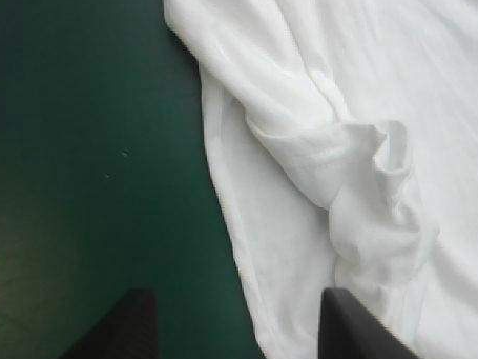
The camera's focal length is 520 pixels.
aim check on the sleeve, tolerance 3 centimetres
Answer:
No.
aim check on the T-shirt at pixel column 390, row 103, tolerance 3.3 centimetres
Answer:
No.
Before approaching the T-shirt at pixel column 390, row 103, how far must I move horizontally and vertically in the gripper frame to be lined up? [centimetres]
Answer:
7.5 centimetres to the right and 2.1 centimetres up.
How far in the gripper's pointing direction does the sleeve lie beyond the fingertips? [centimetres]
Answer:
Roughly 15.9 centimetres.
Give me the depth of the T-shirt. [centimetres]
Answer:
Roughly 25.5 centimetres.
